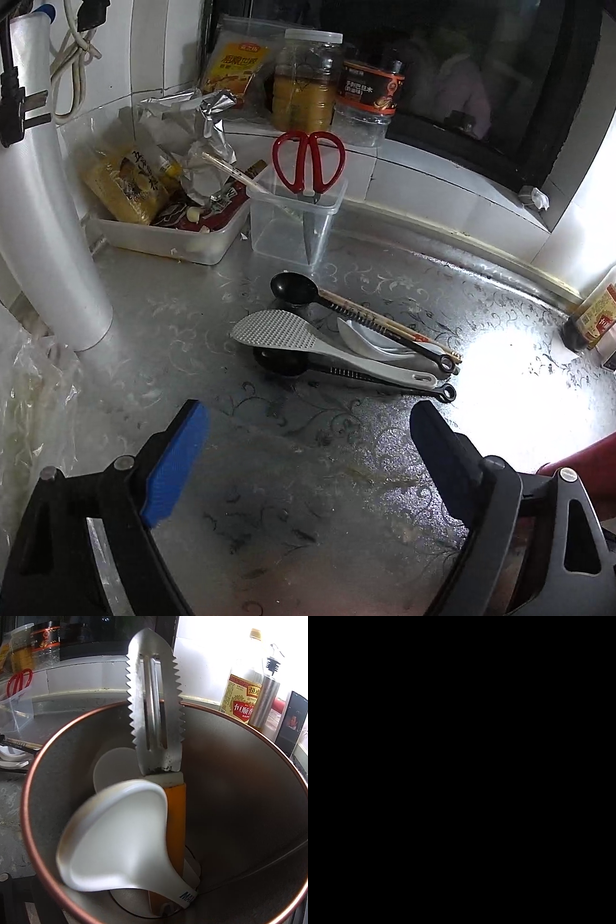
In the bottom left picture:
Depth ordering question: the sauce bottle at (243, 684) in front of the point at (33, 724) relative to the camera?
yep
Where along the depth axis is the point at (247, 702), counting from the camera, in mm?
251 millimeters
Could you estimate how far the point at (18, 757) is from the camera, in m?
0.210 meters
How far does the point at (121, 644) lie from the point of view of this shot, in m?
0.358 meters
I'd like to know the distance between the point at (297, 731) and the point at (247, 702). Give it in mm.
155 millimeters
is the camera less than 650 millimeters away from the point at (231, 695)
yep
